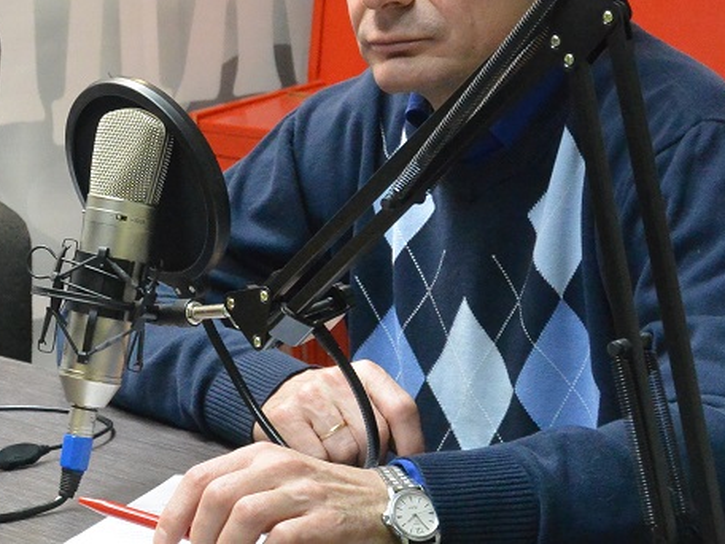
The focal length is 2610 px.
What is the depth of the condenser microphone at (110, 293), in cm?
181.4
